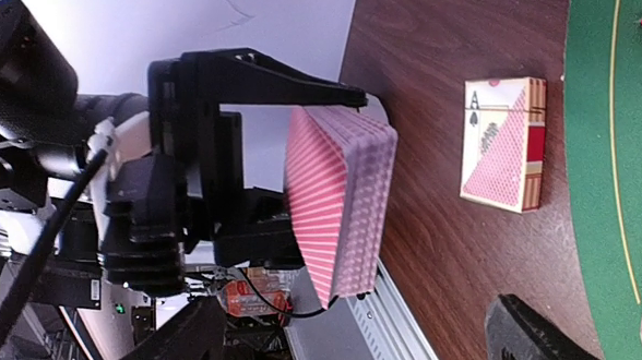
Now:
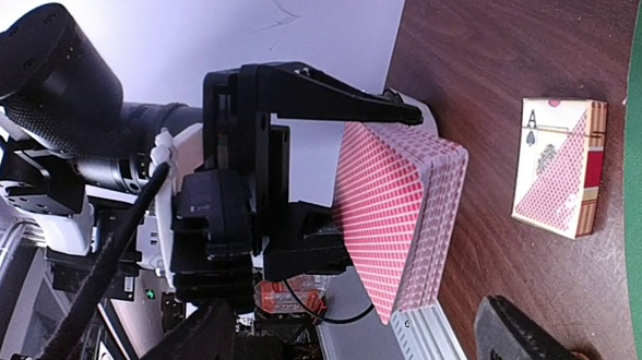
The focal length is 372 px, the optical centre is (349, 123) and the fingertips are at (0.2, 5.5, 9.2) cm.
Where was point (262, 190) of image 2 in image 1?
[209, 176]
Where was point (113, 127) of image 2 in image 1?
[67, 116]
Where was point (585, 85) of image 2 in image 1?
[525, 65]
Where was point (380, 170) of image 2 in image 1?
[316, 153]
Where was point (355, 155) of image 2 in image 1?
[297, 139]
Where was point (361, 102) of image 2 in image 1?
[304, 85]
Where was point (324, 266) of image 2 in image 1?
[279, 256]
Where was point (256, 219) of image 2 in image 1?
[205, 205]
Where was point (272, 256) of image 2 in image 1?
[221, 242]
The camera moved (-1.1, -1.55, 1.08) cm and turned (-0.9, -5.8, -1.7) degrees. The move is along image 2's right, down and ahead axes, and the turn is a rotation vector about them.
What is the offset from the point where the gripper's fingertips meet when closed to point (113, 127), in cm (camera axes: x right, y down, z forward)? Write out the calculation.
In image 1: (67, 116)
Lens distortion: too large to triangulate
Depth ≈ 16.6 cm
Right of the camera ≈ -12.3 cm
Down from the camera ≈ 0.2 cm
From the fingertips = (right, down, depth) - fingertips = (-12.3, 0.2, 16.6) - (0.2, 5.5, 9.2) = (-12.5, -5.3, 7.4) cm
Would the fingertips close on that exact spot? no
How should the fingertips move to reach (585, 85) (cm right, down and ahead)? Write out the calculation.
In image 1: (525, 65)
Lens distortion: significant, but it mostly cancels in the depth
Without the rotation = (525, 65) rotated by (0.9, 5.8, 1.7) degrees = (576, 62)
Parallax in y = 62 - 85 = -23 px
Pixels from centre = 62 - 123 = -61 px
Depth = (focal length * move down - pixels from centre * move ahead) / parallax = (372 * (-1.55) - (-61) * 1.08) / (-23) = (-576.6 - (-65.88)) / (-23) = -510.72 / (-23) = 22.2 cm
Right of the camera ≈ 16.5 cm
Down from the camera ≈ -2.6 cm
From the fingertips = (right, down, depth) - fingertips = (16.5, -2.6, 22.2) - (0.2, 5.5, 9.2) = (16.3, -8.1, 13.0) cm
Would the fingertips close on that exact spot? no
